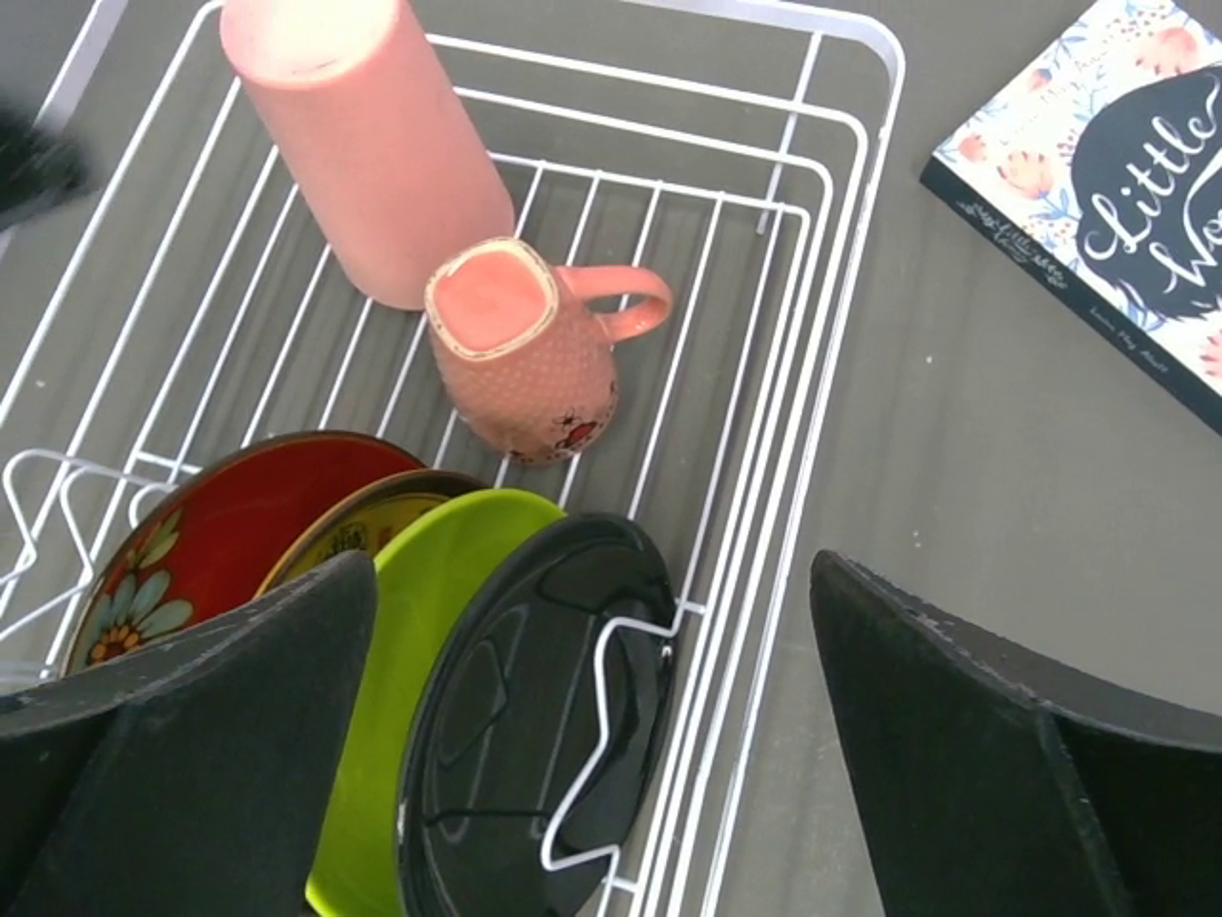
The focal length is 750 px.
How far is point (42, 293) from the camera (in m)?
0.39
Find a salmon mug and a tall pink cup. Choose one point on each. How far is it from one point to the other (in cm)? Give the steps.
Salmon mug: at (520, 342), depth ≈ 24.7 cm
Tall pink cup: at (350, 90), depth ≈ 23.8 cm
Gap across the image ≈ 9.6 cm
Depth gap = 24.7 - 23.8 = 0.9 cm
Straight-line distance = sqrt(gap across the image^2 + depth gap^2) = sqrt(9.6^2 + 0.9^2) = 9.6 cm
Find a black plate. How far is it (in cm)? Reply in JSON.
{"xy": [506, 715], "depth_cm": 22.2}
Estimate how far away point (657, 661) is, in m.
0.28
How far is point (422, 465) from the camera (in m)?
0.28
